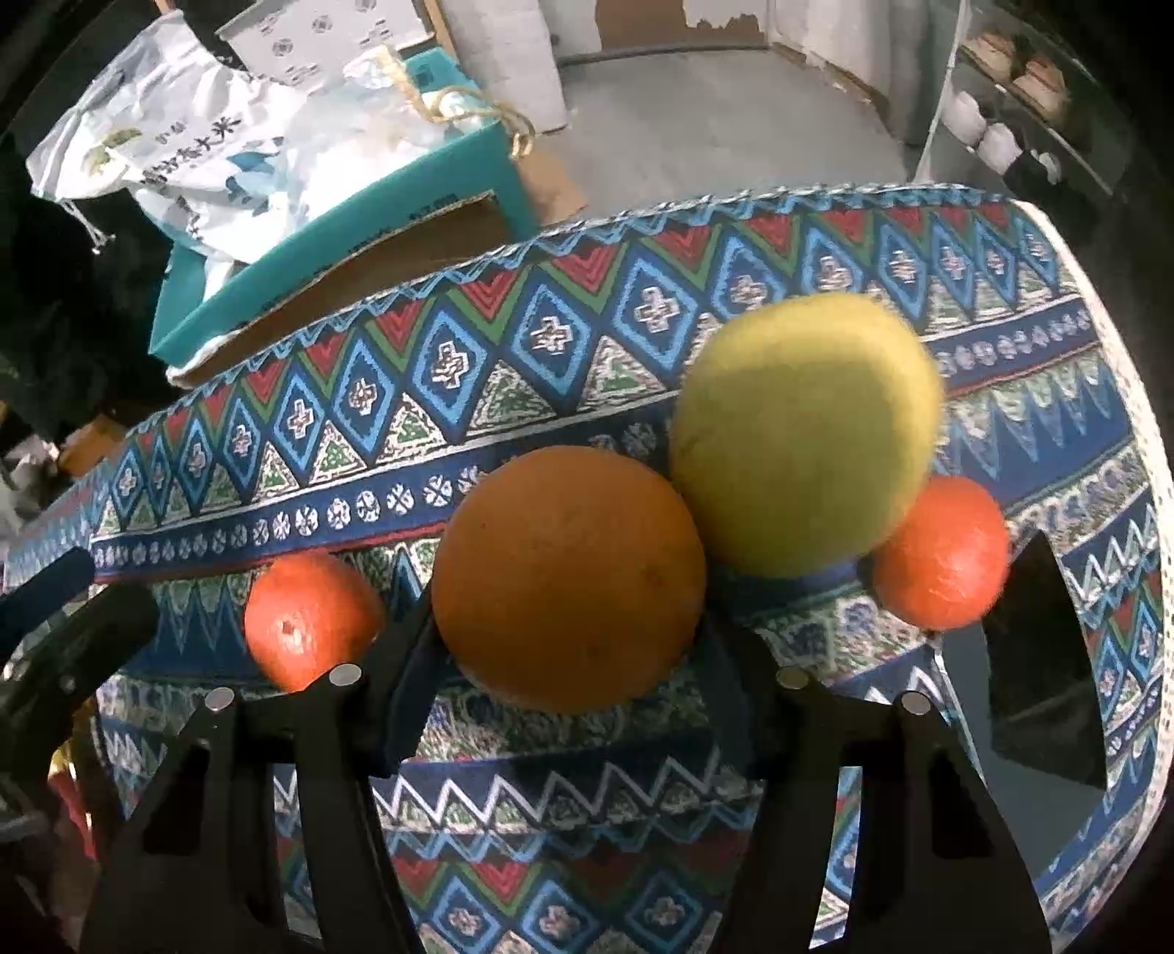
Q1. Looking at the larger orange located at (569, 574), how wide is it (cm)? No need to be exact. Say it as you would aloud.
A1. Six centimetres

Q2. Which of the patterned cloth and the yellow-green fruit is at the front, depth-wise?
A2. The yellow-green fruit

